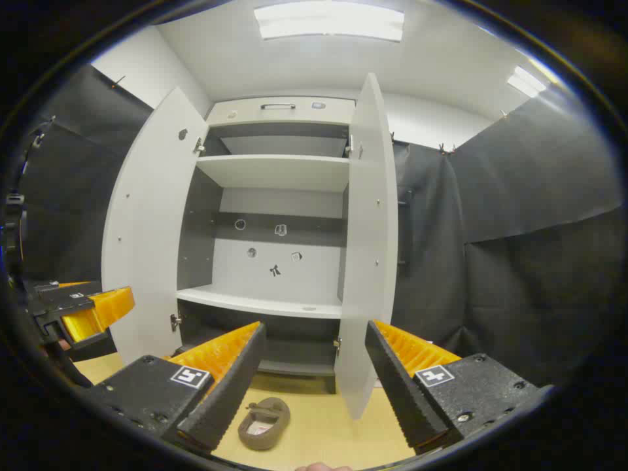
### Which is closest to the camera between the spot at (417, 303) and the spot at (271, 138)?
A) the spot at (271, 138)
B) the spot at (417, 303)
A) the spot at (271, 138)

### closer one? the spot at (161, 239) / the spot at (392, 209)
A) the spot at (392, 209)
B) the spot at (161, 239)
A) the spot at (392, 209)

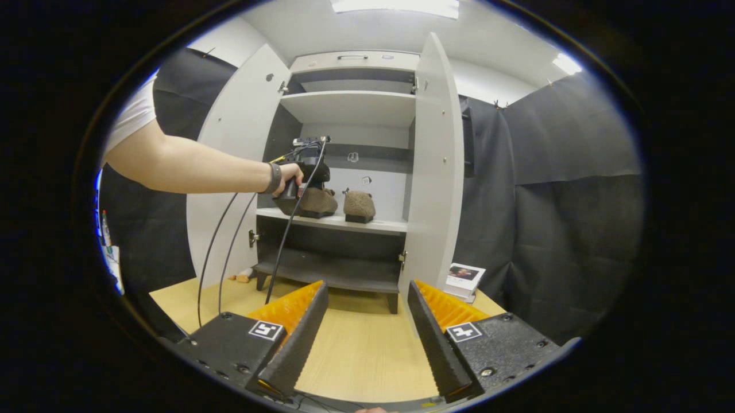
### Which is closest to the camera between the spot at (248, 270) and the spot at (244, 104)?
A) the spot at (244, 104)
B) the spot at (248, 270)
A) the spot at (244, 104)

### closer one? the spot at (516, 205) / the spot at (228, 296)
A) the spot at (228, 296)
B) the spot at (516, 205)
A) the spot at (228, 296)

